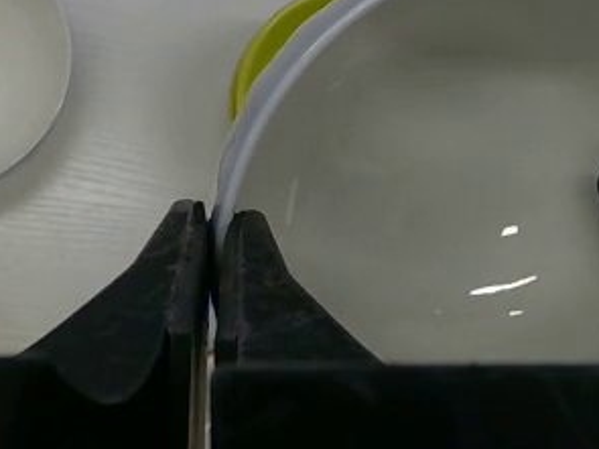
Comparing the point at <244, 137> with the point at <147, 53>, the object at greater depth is the point at <147, 53>.
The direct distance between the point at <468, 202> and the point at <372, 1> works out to 8 centimetres.
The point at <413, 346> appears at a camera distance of 20 centimetres.
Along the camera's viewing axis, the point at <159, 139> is 40 centimetres out.
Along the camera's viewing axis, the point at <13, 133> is 38 centimetres out.
